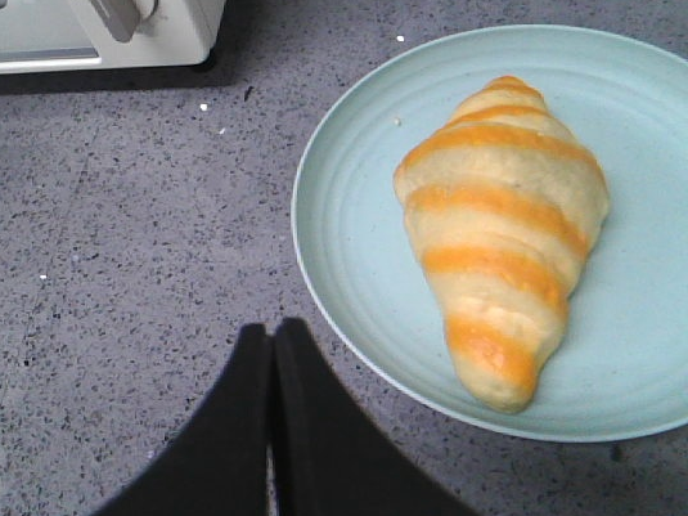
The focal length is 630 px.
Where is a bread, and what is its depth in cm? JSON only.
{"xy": [504, 230], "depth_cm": 23.6}
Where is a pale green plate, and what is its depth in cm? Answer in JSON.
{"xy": [354, 212], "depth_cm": 30.1}
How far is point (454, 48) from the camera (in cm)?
32.3
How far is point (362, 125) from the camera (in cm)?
32.0
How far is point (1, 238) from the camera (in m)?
0.34
